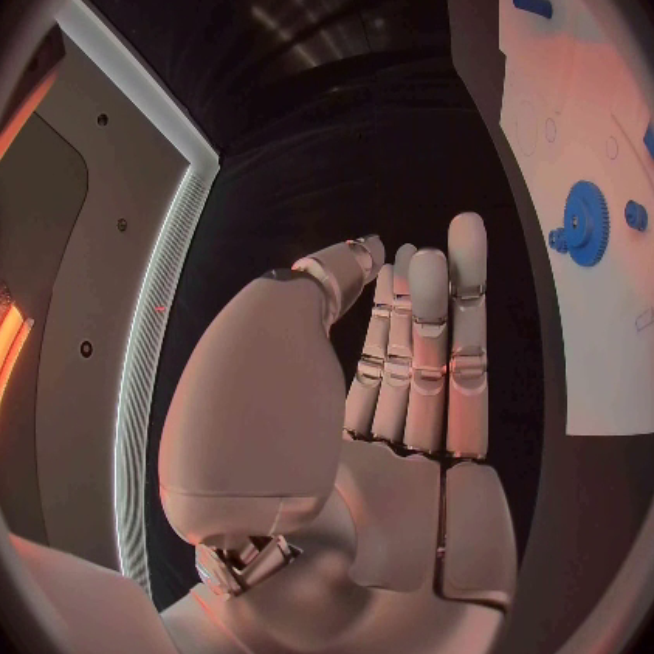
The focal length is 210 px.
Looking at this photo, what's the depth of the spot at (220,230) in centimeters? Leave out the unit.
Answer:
112.6
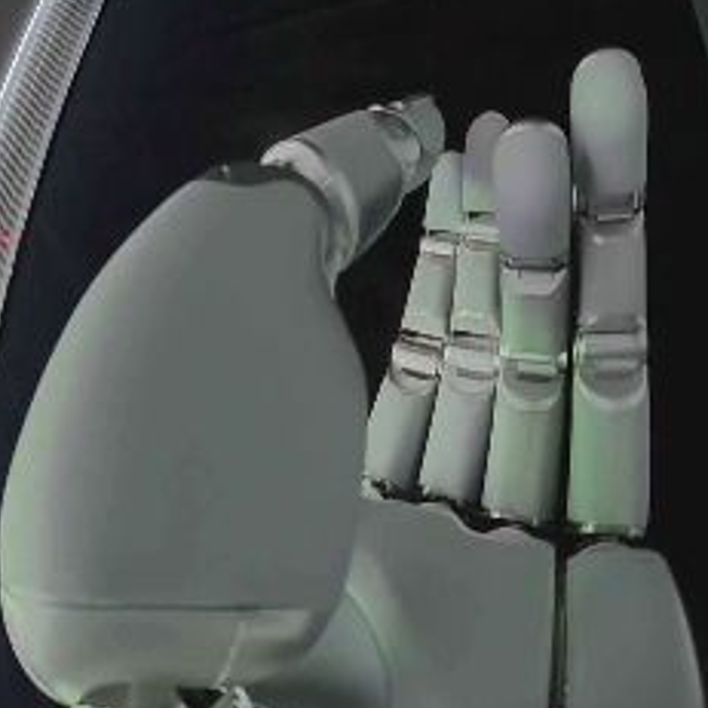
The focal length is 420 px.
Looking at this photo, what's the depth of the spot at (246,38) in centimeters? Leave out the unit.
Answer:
81.1
